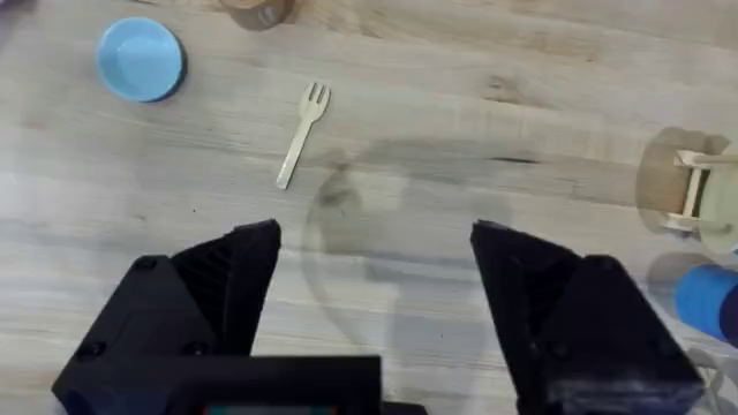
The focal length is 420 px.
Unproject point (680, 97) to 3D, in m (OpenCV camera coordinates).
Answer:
(0.329, -0.112, 0.451)

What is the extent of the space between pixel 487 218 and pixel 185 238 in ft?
1.032

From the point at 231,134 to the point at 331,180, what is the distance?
111 mm

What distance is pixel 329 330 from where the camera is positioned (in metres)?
0.449

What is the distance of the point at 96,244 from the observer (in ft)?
1.401

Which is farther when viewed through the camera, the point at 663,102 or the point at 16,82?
the point at 663,102

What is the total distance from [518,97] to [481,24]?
84mm

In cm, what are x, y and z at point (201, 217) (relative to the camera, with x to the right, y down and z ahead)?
(-17.7, 1.6, 43.1)

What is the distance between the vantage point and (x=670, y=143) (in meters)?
0.455

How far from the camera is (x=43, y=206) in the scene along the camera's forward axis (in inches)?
16.56

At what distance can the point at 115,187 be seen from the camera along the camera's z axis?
42.4 cm

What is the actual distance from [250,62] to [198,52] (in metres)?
0.051

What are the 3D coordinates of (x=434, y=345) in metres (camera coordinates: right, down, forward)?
(0.065, 0.156, 0.457)

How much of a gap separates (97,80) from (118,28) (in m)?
0.055

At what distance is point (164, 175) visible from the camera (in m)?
0.426

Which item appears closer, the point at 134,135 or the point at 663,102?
the point at 134,135

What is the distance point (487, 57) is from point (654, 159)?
21.4cm

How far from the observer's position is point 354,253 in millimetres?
443

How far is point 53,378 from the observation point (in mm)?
435

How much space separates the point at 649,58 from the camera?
0.446 meters
